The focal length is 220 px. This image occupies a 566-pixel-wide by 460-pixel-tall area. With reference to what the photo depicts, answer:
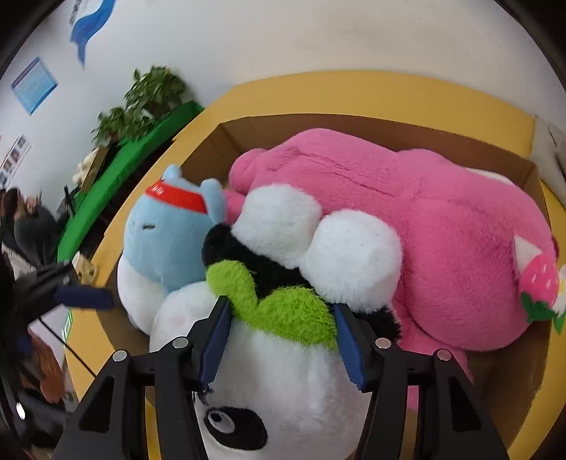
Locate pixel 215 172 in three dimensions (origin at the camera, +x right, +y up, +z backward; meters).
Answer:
(-0.098, 0.110, -0.307)

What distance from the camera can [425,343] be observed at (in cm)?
10.9

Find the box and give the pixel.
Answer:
(318, 124)

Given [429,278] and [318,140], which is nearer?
[429,278]

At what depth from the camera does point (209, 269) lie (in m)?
0.11

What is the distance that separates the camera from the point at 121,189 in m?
0.84

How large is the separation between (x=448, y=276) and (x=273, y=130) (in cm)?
26.6

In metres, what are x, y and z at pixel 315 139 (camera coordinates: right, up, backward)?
(0.026, 0.076, -0.144)

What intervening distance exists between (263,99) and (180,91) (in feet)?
2.17

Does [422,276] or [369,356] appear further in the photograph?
[422,276]

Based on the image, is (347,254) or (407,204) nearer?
(347,254)

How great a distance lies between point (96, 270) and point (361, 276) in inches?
24.06

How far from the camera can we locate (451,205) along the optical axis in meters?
0.09

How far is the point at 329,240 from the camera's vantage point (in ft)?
0.28

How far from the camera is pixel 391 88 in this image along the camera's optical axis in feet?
1.19

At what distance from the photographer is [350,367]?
0.07 m

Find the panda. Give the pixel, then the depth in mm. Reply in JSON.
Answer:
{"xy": [283, 396], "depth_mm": 70}

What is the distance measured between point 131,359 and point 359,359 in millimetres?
82

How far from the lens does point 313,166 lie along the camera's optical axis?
0.14 meters
